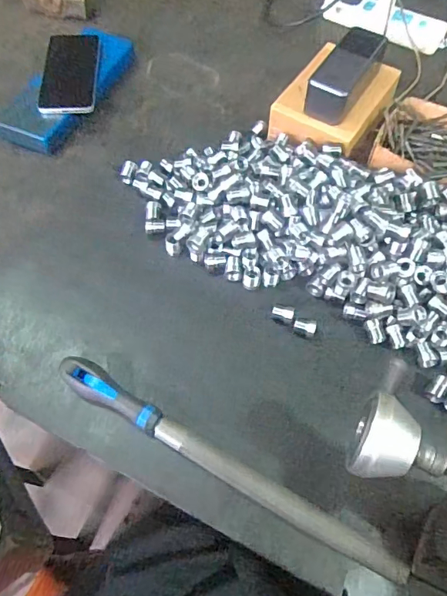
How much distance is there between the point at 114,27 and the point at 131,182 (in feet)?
1.203

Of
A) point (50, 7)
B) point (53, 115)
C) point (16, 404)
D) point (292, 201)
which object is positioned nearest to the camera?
point (16, 404)

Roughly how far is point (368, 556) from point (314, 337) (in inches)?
8.06

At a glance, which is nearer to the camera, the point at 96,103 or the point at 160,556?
the point at 160,556

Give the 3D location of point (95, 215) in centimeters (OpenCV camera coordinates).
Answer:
(-16.2, -10.4, 56.5)

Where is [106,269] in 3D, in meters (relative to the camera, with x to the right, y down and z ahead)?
(-0.138, -0.033, 0.529)

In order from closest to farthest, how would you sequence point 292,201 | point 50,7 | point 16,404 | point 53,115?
point 16,404
point 292,201
point 53,115
point 50,7

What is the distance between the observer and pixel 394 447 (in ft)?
0.853

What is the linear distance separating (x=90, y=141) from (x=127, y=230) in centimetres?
16.0

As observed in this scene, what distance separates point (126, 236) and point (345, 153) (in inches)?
11.82

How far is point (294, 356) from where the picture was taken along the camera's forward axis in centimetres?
47.4

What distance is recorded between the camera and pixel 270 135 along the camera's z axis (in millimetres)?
626

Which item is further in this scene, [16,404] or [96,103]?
[96,103]

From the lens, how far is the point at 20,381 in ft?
1.505

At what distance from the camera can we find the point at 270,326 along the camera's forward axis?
0.491 m

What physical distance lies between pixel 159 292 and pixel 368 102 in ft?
1.232

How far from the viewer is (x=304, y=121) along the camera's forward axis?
0.583 metres

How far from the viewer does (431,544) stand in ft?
1.273

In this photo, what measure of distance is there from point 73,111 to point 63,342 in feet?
1.109

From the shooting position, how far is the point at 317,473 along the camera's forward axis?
0.418m

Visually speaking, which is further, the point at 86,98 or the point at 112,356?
the point at 86,98

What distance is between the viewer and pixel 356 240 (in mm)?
484

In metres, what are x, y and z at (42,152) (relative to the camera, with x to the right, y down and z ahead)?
(-0.243, -0.196, 0.604)
